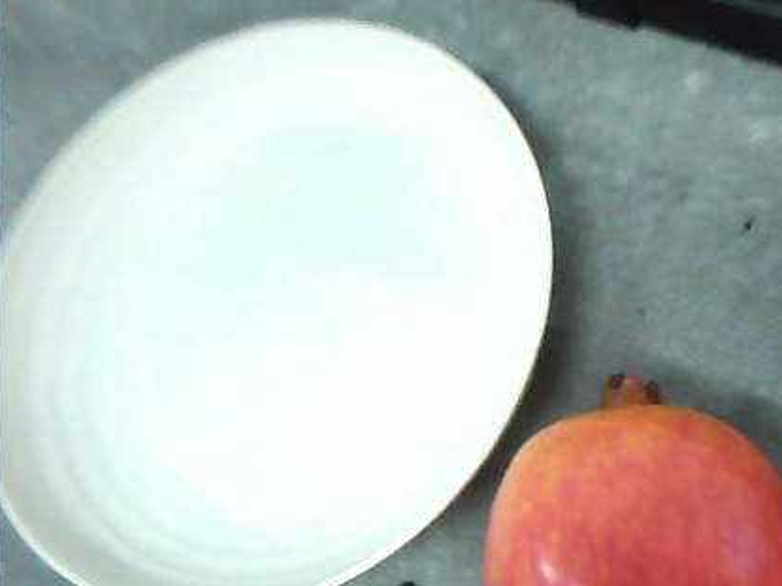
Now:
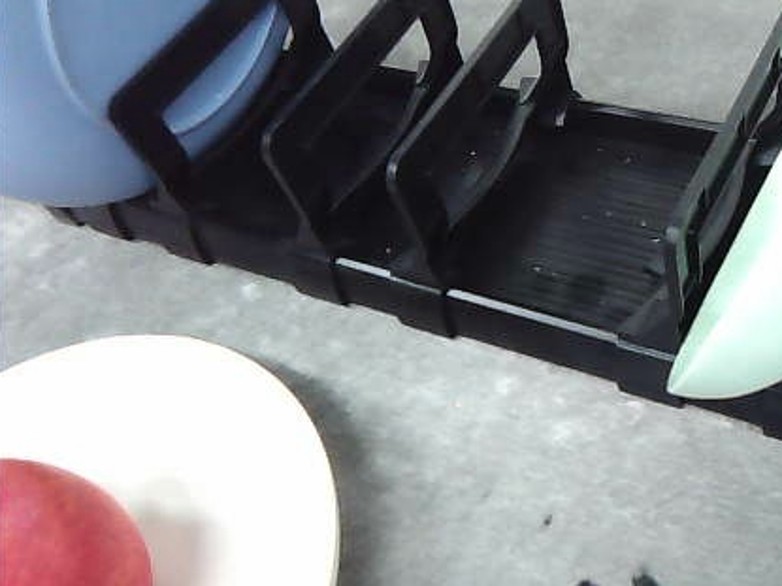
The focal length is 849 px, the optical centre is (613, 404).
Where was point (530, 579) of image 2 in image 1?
[733, 281]
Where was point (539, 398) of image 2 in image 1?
[734, 95]
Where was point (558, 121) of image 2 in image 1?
out of view
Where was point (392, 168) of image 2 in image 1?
out of view
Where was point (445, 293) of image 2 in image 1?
out of view
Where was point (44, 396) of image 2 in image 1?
[218, 90]
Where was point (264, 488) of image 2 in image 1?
[454, 189]
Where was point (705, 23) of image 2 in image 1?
out of view
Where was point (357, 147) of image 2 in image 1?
out of view
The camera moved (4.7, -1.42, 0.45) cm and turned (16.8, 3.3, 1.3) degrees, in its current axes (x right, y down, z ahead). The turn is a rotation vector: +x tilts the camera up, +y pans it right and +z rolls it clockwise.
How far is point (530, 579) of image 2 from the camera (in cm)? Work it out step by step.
Match in image 1: (733, 281)
Lens distortion: small
With the camera's turn undone = (733, 281) rotated by (-16.8, -3.3, -1.3) degrees = (683, 530)
Shift in x = 683 - 530 = 153 px
Pixels from centre = 683 - 613 = 70 px
Depth = (focal length * move right - pixels from centre * move ahead) / shift = (849 * 4.7 - 70 * 0.45) / 153 = (3990.3 - 31.5) / 153 = 3958.8 / 153 = 25.9 cm
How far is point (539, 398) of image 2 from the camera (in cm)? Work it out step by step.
Match in image 1: (734, 95)
Lens distortion: small
With the camera's turn undone = (734, 95) rotated by (-16.8, -3.3, -1.3) degrees = (675, 356)
Shift in x = 675 - 539 = 136 px
Pixels from centre = 675 - 613 = 62 px
Depth = (focal length * move right - pixels from centre * move ahead) / shift = (849 * 4.7 - 62 * 0.45) / 136 = (3990.3 - 27.9) / 136 = 3962.4 / 136 = 29.1 cm
